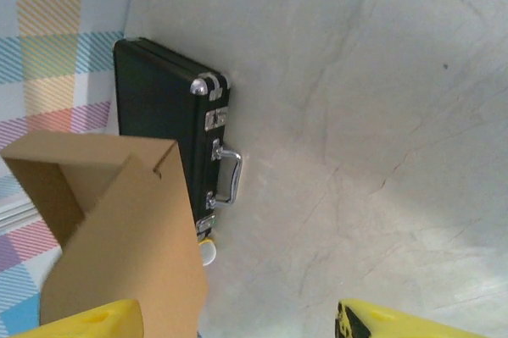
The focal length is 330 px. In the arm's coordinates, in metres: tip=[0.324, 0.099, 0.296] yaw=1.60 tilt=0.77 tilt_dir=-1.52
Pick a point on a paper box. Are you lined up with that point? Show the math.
Paper box: pixel (116, 196)
Where the gripper would land if lowered vertically: (476, 118)
Gap right in the picture ~ -0.108 m
Gap up in the picture ~ -0.008 m
Picture right, in the arm's axes = (cos(yaw), sin(yaw)) = (cos(1.60), sin(1.60)) = (-0.029, 1.000)
Picture up, in the arm's axes = (-sin(yaw), cos(yaw)) = (-1.000, -0.029)
Move = gap right * picture right + gap up * picture up = -0.108 * (-0.029, 1.000) + (-0.008) * (-1.000, -0.029) = (0.011, -0.108) m
Goal = tip + move = (0.324, 0.099) + (0.011, -0.108) = (0.335, -0.009) m
Distance to move = sqrt(0.011**2 + (-0.108)**2) = 0.109 m
Lined up (within 0.02 m)? 0.109 >= 0.02, so no
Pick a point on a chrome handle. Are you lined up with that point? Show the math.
Chrome handle: pixel (220, 153)
Where the gripper would land if lowered vertically: (476, 118)
Gap right in the picture ~ -0.281 m
Gap up in the picture ~ -0.095 m
Picture right, in the arm's axes = (cos(yaw), sin(yaw)) = (cos(1.60), sin(1.60)) = (-0.029, 1.000)
Picture up, in the arm's axes = (-sin(yaw), cos(yaw)) = (-1.000, -0.029)
Move = gap right * picture right + gap up * picture up = -0.281 * (-0.029, 1.000) + (-0.095) * (-1.000, -0.029) = (0.103, -0.278) m
Goal = tip + move = (0.324, 0.099) + (0.103, -0.278) = (0.427, -0.179) m
Distance to move = sqrt(0.103**2 + (-0.278)**2) = 0.296 m
Lined up (within 0.02 m)? 0.296 >= 0.02, so no
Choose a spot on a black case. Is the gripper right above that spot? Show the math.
Black case: pixel (171, 96)
Where the gripper would land if lowered vertically: (476, 118)
Gap right in the picture ~ -0.330 m
Gap up in the picture ~ -0.015 m (as if seen from straight overhead; perspective puts the point's pixel above the landing spot)
Picture right, in the arm's axes = (cos(yaw), sin(yaw)) = (cos(1.60), sin(1.60)) = (-0.029, 1.000)
Picture up, in the arm's axes = (-sin(yaw), cos(yaw)) = (-1.000, -0.029)
Move = gap right * picture right + gap up * picture up = -0.330 * (-0.029, 1.000) + (-0.015) * (-1.000, -0.029) = (0.025, -0.330) m
Goal = tip + move = (0.324, 0.099) + (0.025, -0.330) = (0.349, -0.231) m
Distance to move = sqrt(0.025**2 + (-0.330)**2) = 0.331 m
Lined up (within 0.02 m)? 0.331 >= 0.02, so no
